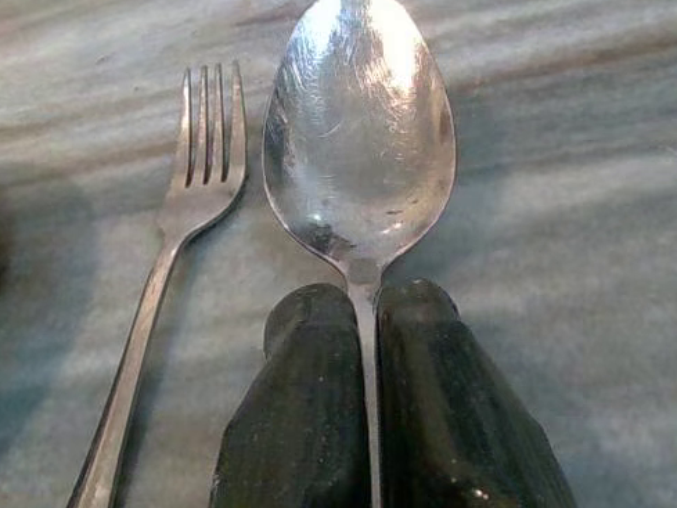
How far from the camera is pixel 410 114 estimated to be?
127 millimetres

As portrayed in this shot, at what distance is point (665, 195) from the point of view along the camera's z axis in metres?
0.109

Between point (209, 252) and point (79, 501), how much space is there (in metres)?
0.058

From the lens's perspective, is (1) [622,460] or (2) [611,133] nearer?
(1) [622,460]

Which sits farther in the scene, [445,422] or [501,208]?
[501,208]

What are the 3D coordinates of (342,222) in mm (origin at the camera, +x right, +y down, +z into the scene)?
(1, -7, 125)

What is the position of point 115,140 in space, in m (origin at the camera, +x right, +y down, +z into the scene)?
(-0.070, -0.035, 0.173)

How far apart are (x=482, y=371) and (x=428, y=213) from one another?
0.055 meters

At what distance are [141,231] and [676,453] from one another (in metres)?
0.120

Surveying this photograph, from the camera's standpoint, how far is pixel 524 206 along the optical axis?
0.116 meters

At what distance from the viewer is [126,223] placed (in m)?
0.145

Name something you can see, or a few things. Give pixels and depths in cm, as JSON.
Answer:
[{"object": "spoon", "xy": [360, 136], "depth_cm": 12.7}]

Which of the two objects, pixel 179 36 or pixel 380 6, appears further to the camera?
pixel 179 36

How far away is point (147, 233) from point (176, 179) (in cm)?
1.7

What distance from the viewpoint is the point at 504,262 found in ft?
0.357

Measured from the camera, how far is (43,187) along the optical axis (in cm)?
16.6

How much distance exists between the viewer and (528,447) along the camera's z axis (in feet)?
0.210

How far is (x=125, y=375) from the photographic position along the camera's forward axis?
0.368 feet
